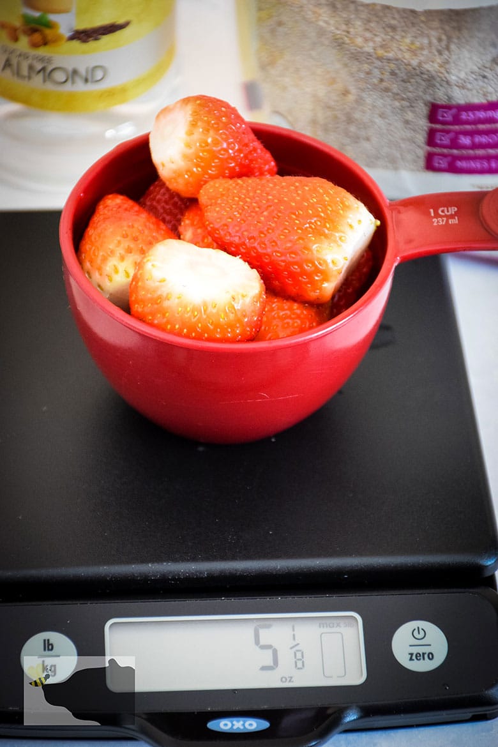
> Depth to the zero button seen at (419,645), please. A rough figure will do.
About 15 inches.
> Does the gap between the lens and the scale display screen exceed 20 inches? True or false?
False.
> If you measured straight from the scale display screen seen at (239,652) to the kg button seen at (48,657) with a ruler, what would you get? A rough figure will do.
About 2 inches.
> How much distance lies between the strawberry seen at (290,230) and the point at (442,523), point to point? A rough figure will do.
About 4 inches.
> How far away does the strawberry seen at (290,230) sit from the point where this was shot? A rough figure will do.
About 15 inches.
